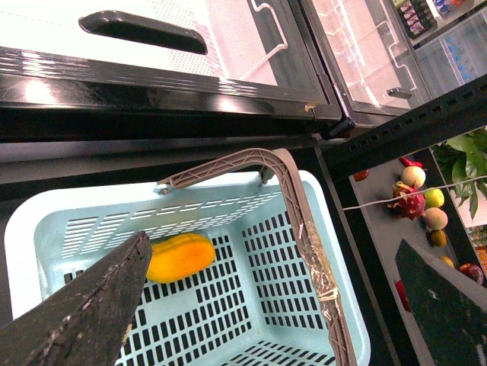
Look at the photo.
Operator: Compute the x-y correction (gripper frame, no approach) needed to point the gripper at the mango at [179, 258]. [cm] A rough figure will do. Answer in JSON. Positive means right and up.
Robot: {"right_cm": -10, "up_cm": -24}
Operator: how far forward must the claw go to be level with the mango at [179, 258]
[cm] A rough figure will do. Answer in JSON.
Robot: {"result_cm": 25}
